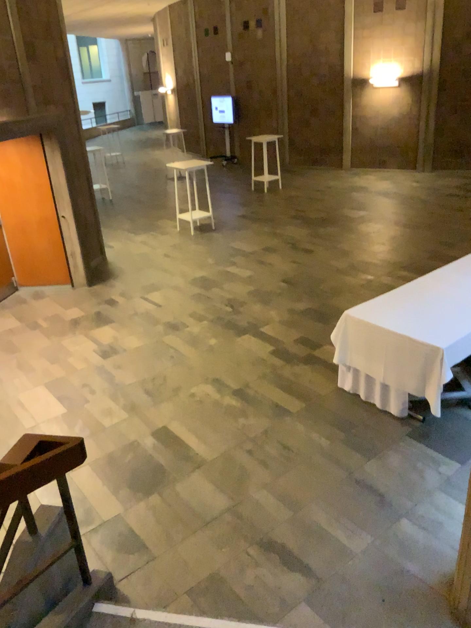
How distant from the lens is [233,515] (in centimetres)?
330

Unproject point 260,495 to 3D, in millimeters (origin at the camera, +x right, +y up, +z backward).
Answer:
(168, -1236, -3439)

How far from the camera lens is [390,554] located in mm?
2961

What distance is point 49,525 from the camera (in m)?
2.68

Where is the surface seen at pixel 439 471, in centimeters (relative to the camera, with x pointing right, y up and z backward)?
(137, -110, -352)

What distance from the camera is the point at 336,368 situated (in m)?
4.57

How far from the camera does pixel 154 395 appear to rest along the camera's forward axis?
15.1 feet

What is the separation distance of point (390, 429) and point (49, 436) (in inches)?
99.6

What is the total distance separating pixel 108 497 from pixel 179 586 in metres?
0.87

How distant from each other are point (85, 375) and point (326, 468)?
2492 millimetres

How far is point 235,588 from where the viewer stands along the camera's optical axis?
282cm

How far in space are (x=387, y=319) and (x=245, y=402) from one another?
135cm

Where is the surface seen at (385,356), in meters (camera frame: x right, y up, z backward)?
(1.15, -0.37, -4.00)

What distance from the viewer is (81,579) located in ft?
8.93

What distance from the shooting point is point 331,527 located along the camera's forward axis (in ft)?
10.4

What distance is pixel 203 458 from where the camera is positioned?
3809mm

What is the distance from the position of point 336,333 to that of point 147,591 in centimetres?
243

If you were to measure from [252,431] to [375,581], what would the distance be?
4.85 ft
